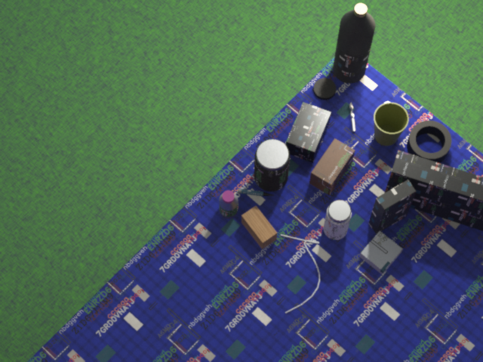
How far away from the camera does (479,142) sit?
3.748 metres

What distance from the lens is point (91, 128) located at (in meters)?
3.762

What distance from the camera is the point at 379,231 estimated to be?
9.441ft

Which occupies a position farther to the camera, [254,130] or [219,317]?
[254,130]

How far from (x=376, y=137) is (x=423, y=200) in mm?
221

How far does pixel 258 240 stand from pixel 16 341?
1.027 metres

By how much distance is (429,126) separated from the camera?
2.951 m

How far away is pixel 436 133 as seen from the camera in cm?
297.6

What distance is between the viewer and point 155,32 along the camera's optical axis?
3899mm

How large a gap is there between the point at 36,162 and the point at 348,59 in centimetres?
124.6

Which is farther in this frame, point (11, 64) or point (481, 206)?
point (11, 64)

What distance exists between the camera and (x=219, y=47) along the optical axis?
3.878m

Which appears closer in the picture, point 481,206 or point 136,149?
point 481,206

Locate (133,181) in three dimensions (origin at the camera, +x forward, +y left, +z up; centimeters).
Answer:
(369.1, 34.6, -0.1)

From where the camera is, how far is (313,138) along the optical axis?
9.553 ft

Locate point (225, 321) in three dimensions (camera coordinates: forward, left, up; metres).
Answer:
(2.802, 0.040, -0.344)

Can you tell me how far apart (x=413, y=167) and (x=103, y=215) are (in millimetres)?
1239
